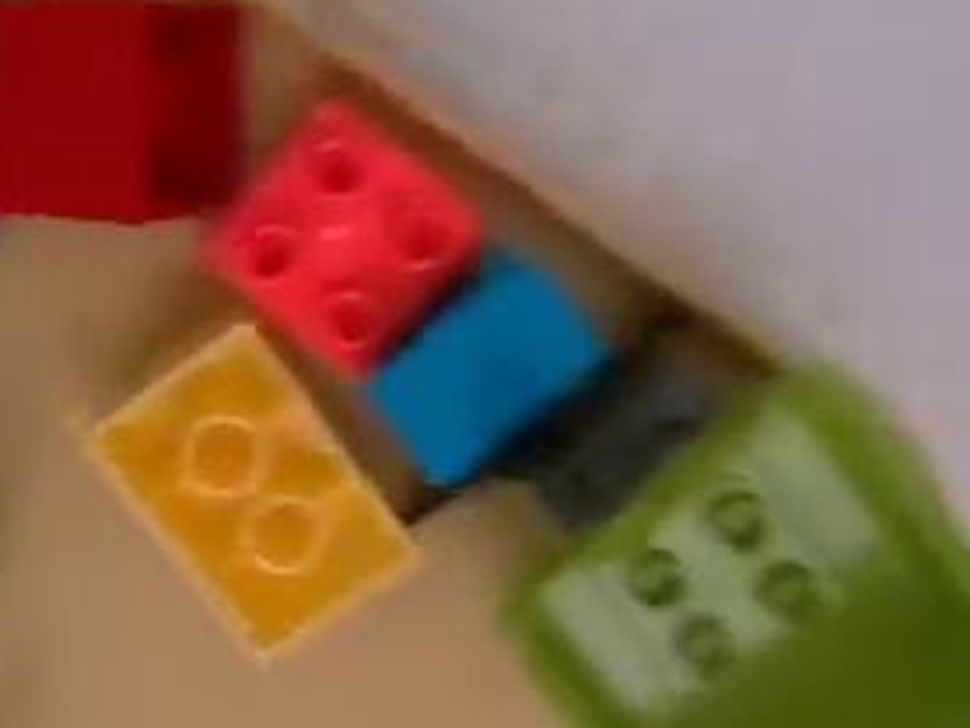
So between the green open box at [789, 635] and the yellow-orange brick at [246, 495], which one is the smaller item in reality? -> The yellow-orange brick
Which direction, right or left, gets the green open box at [789, 635] over to the yellow-orange brick at [246, 495]? -> Left
Which way does the green open box at [789, 635] have to go in the picture to reach the yellow-orange brick at [246, 495]? Up or down? -> Up
